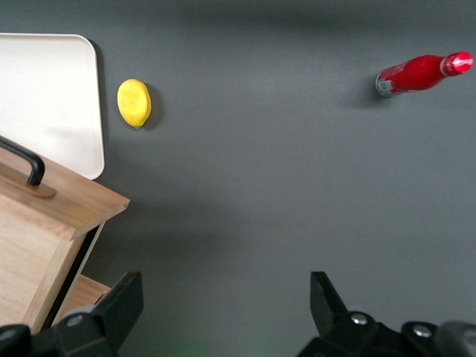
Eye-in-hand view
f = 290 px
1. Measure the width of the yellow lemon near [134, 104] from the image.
2.3 inches
